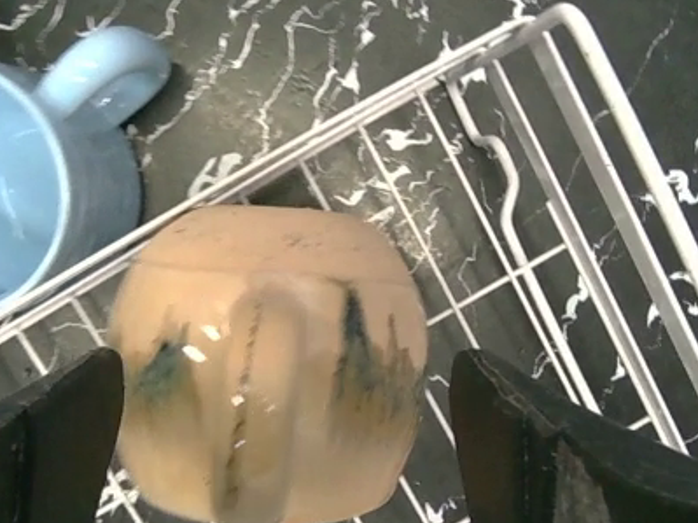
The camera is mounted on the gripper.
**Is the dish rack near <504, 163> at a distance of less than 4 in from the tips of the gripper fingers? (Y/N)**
N.

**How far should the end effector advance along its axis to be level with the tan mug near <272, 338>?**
0.6 cm or so.

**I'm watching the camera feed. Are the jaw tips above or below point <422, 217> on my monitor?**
In the photo, the jaw tips are below point <422, 217>.

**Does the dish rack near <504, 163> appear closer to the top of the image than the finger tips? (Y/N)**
Y.

